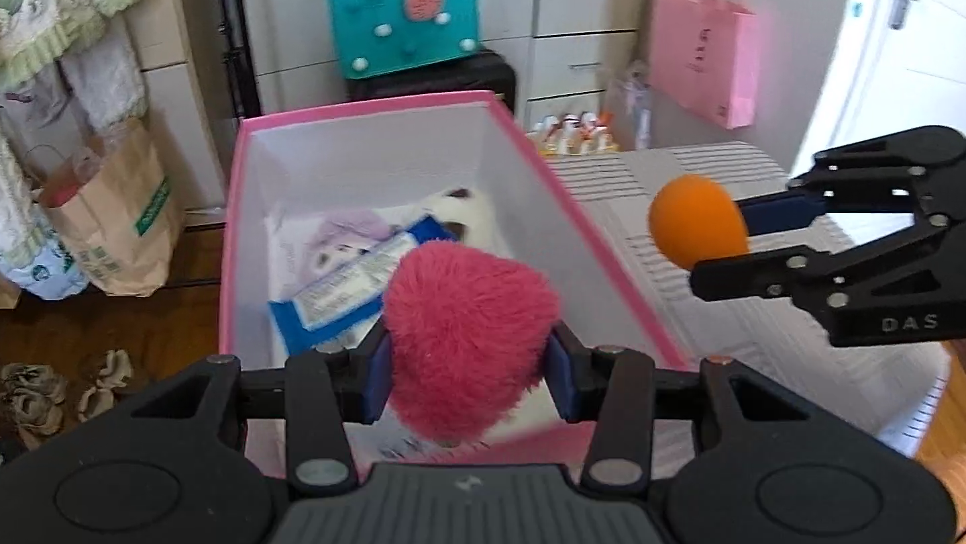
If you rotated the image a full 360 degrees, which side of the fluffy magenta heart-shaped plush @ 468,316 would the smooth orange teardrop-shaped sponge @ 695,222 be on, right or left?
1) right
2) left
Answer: 1
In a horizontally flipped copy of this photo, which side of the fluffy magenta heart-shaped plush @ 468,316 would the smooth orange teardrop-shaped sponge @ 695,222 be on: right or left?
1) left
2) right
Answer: 1
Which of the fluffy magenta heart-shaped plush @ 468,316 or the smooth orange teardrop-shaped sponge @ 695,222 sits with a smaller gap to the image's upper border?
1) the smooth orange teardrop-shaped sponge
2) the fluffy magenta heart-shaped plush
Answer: 1
